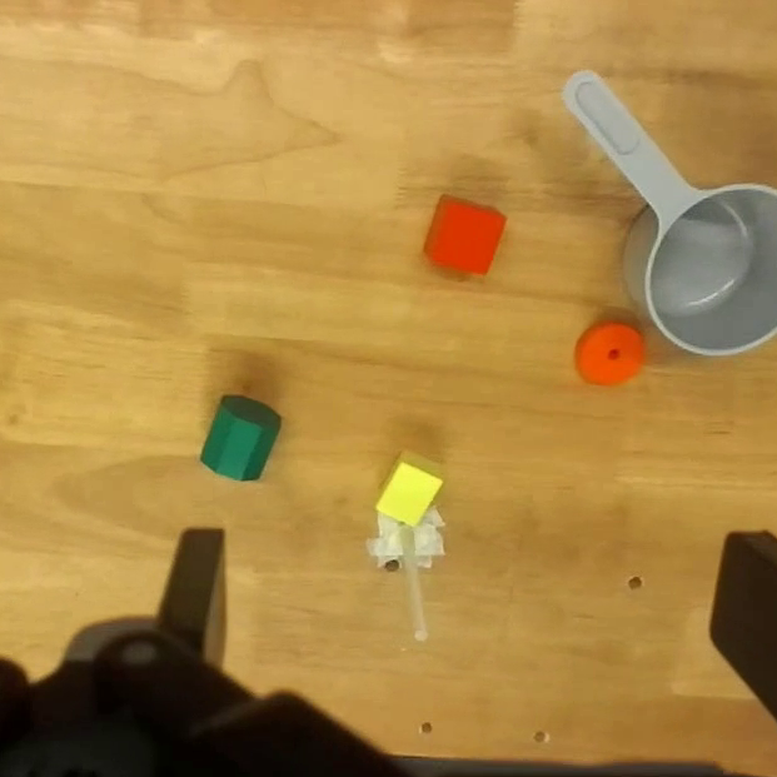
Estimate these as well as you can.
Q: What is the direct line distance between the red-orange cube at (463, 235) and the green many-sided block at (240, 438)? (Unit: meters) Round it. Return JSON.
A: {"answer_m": 0.16}
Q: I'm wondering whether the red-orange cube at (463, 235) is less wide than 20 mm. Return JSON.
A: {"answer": false}
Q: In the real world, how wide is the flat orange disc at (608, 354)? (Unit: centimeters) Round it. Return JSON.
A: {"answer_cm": 4}
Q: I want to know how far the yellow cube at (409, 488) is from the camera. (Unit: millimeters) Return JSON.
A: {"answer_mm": 538}
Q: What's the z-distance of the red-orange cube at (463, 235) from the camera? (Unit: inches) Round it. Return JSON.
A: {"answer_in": 19}
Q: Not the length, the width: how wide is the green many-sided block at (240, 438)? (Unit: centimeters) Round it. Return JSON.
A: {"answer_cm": 4}
